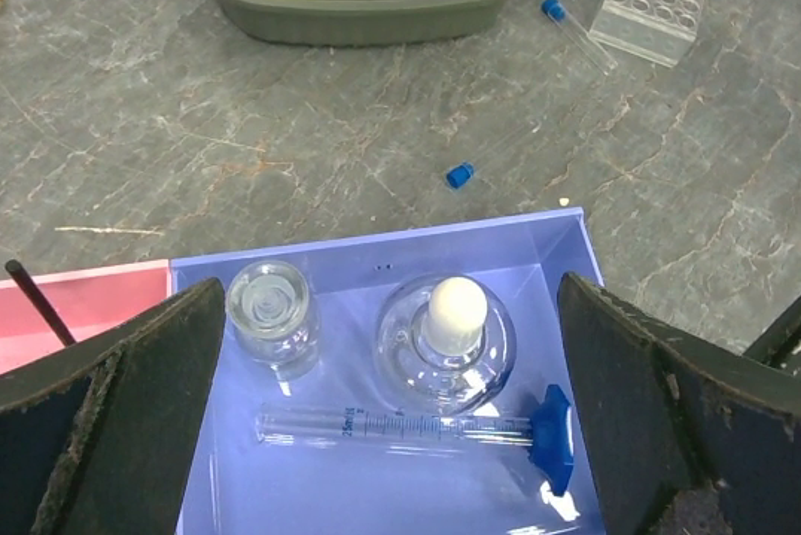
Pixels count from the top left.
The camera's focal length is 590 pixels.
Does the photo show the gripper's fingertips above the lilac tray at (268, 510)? Yes.
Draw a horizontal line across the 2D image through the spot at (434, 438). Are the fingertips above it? Yes.
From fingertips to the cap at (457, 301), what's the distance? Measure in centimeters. 11.6 centimeters.
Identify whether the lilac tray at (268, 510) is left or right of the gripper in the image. Left.
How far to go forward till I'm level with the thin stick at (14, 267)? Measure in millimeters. 54 millimeters.
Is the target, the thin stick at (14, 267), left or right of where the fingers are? Left.
